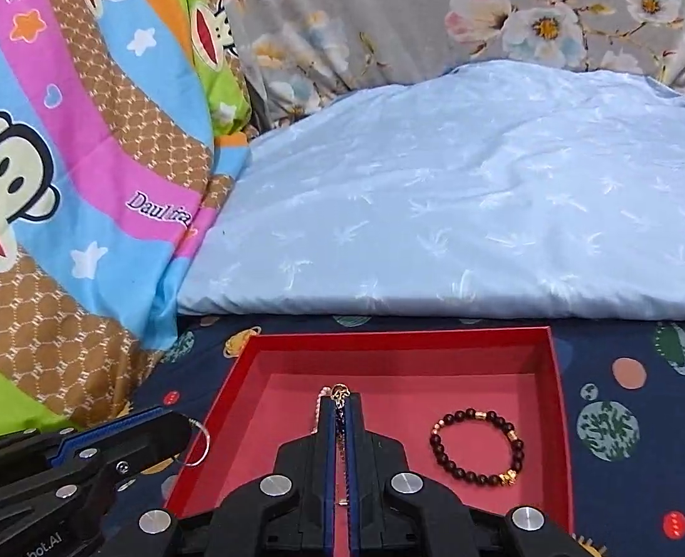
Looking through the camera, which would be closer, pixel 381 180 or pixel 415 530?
pixel 415 530

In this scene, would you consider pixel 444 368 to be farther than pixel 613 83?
No

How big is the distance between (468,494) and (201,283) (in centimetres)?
36.0

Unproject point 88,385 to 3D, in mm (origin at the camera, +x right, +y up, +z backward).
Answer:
(-276, -109, -344)

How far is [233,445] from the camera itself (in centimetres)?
27.8

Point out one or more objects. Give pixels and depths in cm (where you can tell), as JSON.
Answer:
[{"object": "dark bead bracelet", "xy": [476, 446]}, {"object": "monkey-print blanket", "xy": [25, 155], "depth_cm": 38.5}, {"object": "thin gold chain", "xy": [339, 394]}, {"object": "red tray", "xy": [395, 338], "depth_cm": 28.2}, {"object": "silver ring", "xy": [200, 444]}]

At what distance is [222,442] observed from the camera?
26.7cm

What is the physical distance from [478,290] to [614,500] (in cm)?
20.0

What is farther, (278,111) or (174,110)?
(278,111)

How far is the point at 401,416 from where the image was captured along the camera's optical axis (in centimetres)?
27.2

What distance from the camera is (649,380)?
8.88 inches

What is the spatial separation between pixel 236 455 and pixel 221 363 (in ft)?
0.39

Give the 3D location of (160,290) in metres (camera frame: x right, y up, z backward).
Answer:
(-0.222, -0.011, -0.438)

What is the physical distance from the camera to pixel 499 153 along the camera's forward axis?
52.4 cm

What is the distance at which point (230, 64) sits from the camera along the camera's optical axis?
0.82 metres

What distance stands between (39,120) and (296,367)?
0.52 m

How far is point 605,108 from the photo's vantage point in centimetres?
62.4

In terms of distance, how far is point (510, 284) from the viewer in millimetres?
307
